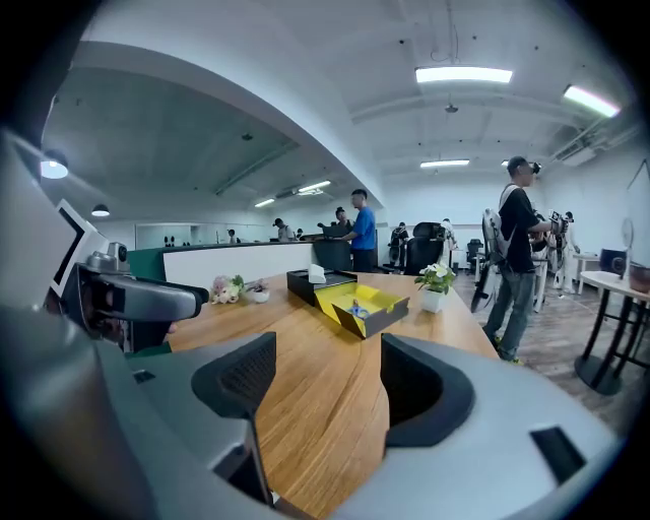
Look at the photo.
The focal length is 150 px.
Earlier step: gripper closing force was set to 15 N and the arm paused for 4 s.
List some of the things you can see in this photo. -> Table, open box, flowers, people, chairs, ceiling lights
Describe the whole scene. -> A robot gripper reaches over a table with an open box and some flowers on it. Behind it is a bright, white-walled room where several people are standing around. Long lights glow on the ceiling.
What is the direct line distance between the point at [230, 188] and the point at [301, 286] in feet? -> Just about 20.2 ft.
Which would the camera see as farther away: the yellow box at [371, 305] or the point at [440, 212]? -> The point at [440, 212] is further.
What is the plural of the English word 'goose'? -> Geese
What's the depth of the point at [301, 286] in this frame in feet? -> Somewhere near 1.9 ft.
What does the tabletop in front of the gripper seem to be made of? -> It seems to be made of wood.
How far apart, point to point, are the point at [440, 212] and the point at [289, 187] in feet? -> 16.5 ft
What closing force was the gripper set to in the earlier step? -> The gripper's closing force was set to 15 N.
